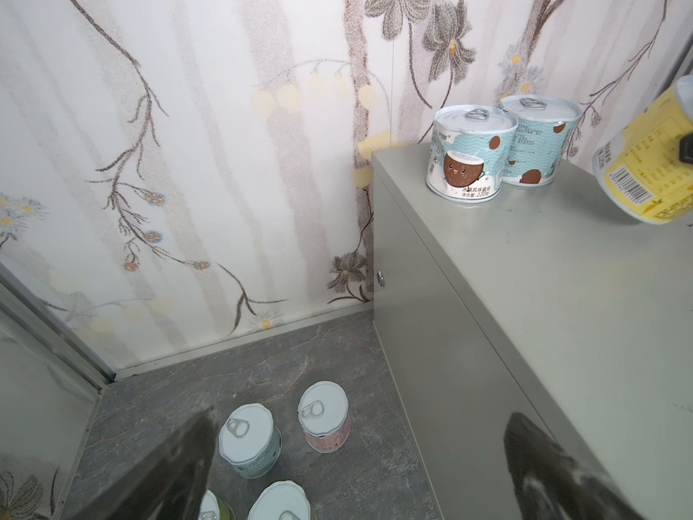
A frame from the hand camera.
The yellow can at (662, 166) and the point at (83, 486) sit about 74.6cm from each other.
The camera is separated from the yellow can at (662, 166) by 18.7cm.
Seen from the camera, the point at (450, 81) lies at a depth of 45.8cm.
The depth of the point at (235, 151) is 43.2cm.
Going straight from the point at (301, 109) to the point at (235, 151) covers 11.3cm.
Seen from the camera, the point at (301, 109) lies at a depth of 42.4cm.
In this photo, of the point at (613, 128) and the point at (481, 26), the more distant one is the point at (613, 128).
